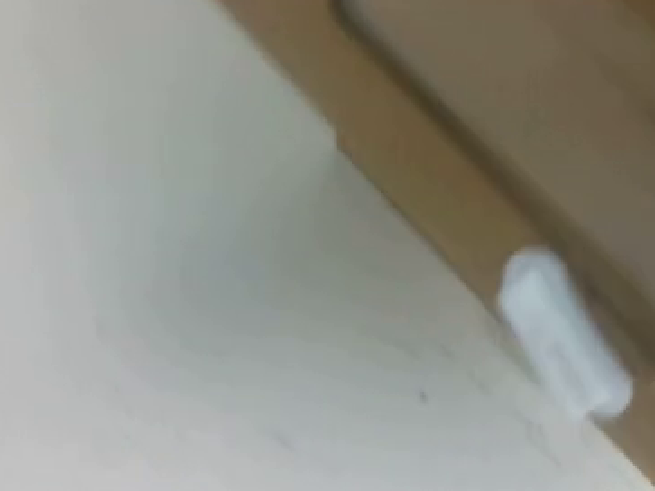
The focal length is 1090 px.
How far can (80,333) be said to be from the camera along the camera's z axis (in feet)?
1.255

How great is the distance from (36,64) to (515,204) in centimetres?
27.8

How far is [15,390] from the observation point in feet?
1.182

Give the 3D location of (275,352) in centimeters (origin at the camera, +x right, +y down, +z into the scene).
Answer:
(-2.0, 4.0, 40.8)

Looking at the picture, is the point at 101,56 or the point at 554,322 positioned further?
the point at 101,56

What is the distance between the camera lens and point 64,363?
373 millimetres

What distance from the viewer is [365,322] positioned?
0.433m

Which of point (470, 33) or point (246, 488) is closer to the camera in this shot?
point (470, 33)

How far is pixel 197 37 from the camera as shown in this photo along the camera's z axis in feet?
1.649

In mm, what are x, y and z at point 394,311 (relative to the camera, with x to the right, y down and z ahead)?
(27, 27, 442)

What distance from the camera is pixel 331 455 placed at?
38.8 cm

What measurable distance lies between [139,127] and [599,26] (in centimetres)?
27.7

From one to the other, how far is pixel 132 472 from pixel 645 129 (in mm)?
214

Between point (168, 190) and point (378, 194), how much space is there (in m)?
0.097

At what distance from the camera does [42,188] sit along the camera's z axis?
416 millimetres

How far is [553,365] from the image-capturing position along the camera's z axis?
0.749 feet

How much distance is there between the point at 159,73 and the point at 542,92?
0.283 meters

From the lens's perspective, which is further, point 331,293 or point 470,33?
point 331,293

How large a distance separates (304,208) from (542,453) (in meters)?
0.139

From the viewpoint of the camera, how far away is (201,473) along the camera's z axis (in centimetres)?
36.5

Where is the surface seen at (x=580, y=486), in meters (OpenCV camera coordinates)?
(0.097, 0.093, 0.421)
